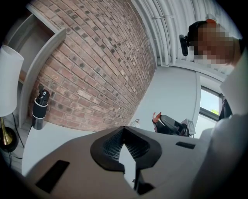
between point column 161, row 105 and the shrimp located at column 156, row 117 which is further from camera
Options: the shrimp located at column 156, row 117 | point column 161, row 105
point column 161, row 105
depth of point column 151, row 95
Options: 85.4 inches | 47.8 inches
47.8 inches
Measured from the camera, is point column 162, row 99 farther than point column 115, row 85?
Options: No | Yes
Yes
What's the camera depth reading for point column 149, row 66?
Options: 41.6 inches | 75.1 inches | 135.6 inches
41.6 inches
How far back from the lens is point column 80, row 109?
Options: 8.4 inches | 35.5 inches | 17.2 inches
17.2 inches
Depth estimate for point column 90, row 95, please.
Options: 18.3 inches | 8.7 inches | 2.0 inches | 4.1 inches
18.3 inches
